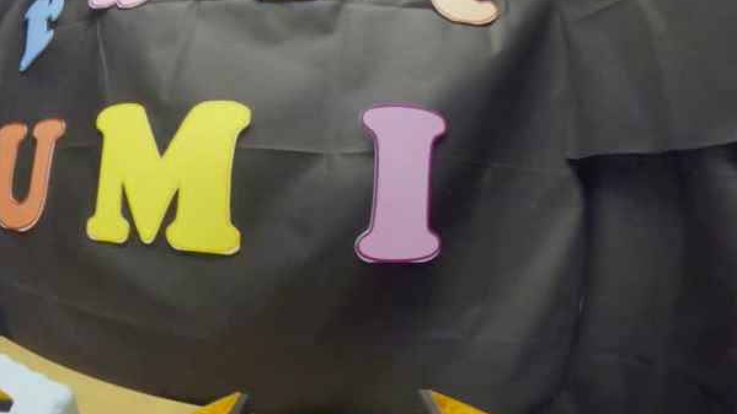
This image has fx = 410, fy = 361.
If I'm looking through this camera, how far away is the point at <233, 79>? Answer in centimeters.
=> Approximately 68.1 cm.
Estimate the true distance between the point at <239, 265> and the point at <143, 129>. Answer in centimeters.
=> Approximately 34.8 cm.
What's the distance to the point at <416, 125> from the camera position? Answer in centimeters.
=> Approximately 71.9 cm.
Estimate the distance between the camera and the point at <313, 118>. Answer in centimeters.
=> Approximately 69.8 cm.
